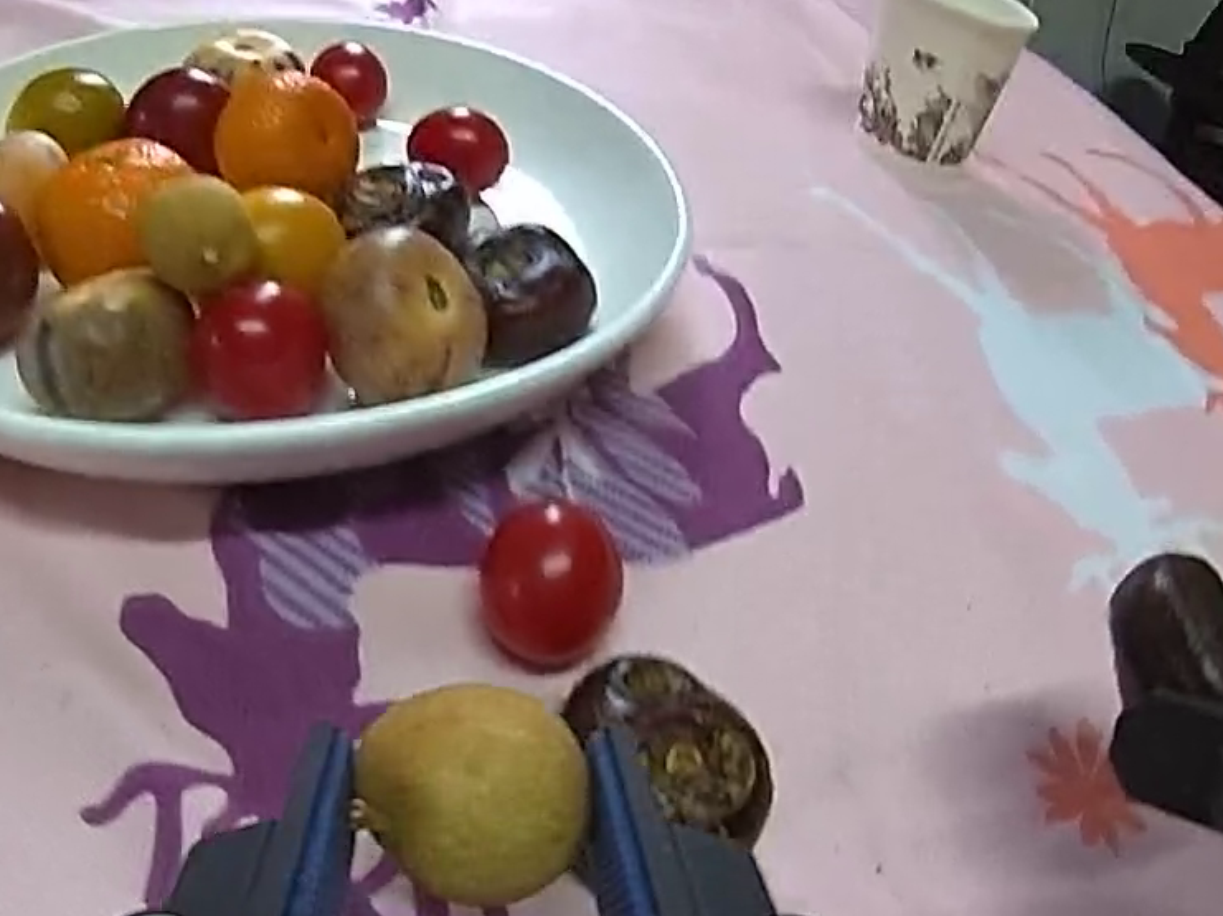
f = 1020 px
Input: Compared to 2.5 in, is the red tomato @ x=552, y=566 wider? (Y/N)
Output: N.
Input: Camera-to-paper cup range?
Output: Depth: 13.6 in.
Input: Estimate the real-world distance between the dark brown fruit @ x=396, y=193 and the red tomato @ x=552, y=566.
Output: ~5.2 in
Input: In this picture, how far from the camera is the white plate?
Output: Approximately 12.4 in.
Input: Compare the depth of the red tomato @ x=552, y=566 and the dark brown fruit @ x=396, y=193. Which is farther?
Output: The more distant is the dark brown fruit.
